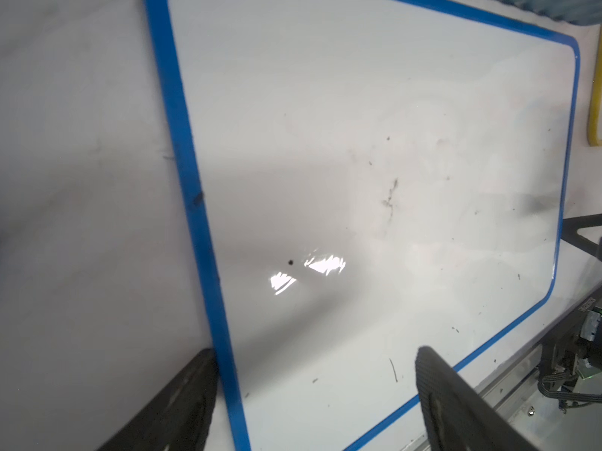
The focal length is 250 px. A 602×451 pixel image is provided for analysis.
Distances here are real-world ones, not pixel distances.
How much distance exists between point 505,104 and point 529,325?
0.20 metres

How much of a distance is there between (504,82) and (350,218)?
0.14m

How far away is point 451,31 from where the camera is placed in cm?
12.3

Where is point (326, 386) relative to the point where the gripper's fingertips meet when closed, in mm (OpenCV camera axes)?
(6, 28, 33)

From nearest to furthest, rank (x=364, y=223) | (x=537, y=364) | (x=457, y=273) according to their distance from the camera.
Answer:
(x=364, y=223) → (x=457, y=273) → (x=537, y=364)

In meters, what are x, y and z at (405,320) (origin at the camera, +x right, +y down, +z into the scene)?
(0.062, 0.053, 0.146)

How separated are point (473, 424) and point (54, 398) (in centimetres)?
11.9

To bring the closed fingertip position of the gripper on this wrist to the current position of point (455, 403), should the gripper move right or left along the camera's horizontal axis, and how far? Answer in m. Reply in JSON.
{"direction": "right", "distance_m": 0.035}

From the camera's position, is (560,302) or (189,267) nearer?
(189,267)

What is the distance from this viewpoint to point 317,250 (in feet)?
0.37

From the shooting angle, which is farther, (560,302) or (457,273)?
(560,302)

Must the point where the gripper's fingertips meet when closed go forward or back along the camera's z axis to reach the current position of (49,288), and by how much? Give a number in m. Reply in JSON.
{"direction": "back", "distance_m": 0.019}

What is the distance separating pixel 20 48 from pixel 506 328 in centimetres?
30.9

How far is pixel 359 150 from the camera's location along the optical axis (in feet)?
0.37

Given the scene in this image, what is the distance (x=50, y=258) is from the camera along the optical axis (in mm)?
76

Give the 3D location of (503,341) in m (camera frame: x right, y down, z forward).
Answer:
(0.178, 0.095, 0.209)

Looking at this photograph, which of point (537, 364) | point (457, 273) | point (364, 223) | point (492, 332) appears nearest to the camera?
point (364, 223)

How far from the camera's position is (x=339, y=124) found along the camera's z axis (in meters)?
0.10

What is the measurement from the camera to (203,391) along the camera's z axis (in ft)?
0.29

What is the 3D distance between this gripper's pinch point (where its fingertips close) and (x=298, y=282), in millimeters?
30

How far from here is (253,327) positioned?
0.11 metres

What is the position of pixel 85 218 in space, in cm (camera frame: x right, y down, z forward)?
(-6.2, -0.2, 7.8)

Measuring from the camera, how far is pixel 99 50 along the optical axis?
0.07 m

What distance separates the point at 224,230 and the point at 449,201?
12.8 centimetres

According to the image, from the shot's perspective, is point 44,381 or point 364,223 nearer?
point 44,381

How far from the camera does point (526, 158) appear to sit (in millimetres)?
176

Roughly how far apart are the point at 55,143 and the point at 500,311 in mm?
275
